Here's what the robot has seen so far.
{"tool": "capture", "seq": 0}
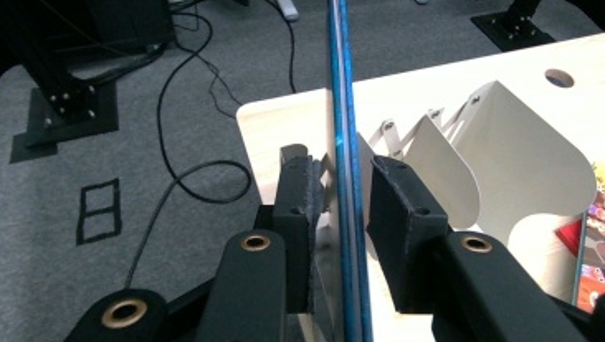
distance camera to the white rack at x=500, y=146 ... 0.36 metres.
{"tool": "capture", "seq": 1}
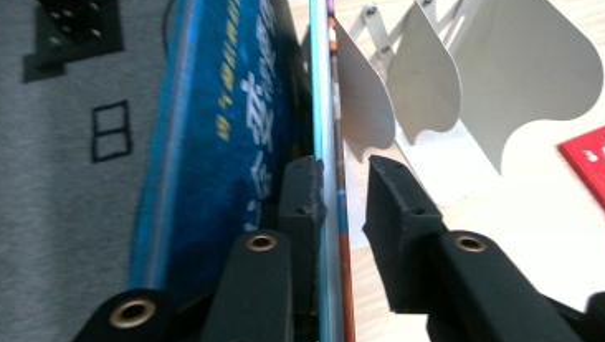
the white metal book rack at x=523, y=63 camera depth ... 0.30 metres.
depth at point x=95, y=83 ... 1.24 metres.
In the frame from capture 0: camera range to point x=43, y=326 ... 0.95 metres.
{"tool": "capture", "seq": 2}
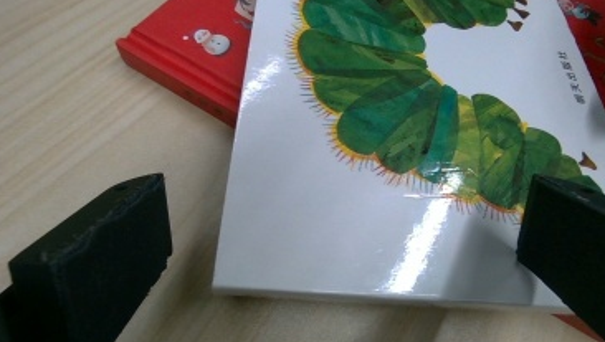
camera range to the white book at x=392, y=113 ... 0.11 metres.
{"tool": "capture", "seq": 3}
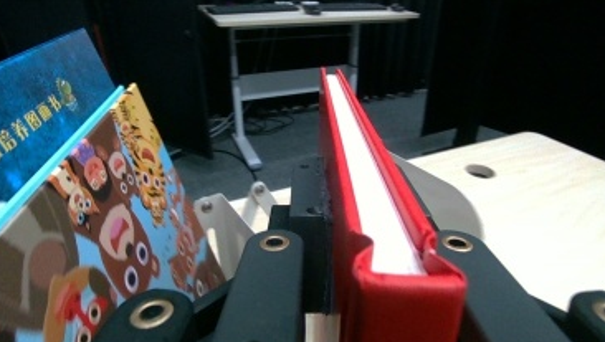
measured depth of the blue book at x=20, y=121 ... 0.14 metres.
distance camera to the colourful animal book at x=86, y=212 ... 0.15 metres.
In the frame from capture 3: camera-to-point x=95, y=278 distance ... 0.15 metres.
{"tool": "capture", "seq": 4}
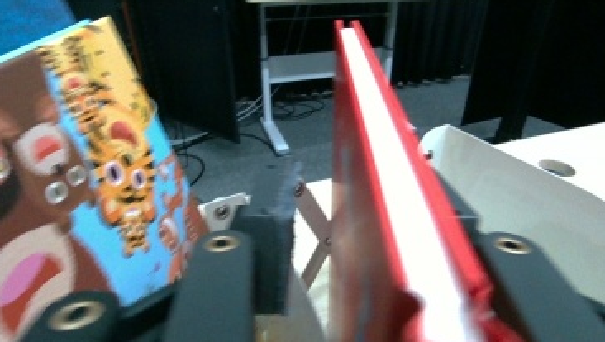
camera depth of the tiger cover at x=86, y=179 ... 0.11 metres.
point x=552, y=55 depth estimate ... 1.52 metres.
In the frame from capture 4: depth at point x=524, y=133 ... 1.92 metres.
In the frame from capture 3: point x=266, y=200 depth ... 0.32 metres.
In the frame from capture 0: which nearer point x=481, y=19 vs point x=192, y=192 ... Point x=192, y=192.
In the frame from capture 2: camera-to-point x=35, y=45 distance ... 0.13 metres.
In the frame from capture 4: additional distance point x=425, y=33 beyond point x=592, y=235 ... 2.32 metres.
